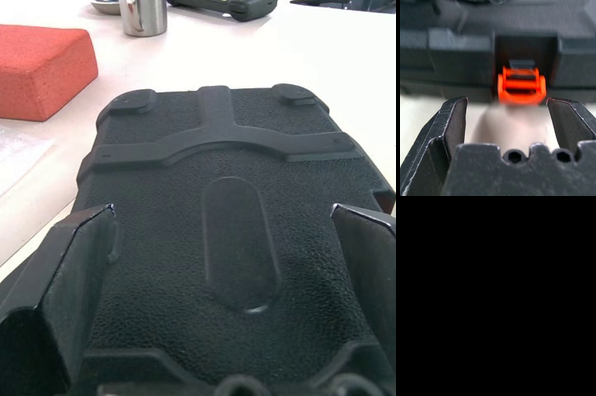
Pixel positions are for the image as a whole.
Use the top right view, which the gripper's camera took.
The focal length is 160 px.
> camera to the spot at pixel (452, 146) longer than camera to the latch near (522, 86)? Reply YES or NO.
NO
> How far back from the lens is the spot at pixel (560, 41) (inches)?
Close to 3.3 inches.
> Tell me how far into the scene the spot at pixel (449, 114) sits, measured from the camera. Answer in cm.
The depth is 7.2 centimeters.
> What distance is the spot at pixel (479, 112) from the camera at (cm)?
About 12.8 centimeters.
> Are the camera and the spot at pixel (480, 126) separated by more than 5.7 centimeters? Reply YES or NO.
YES
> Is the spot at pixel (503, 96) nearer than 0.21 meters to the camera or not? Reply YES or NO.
YES
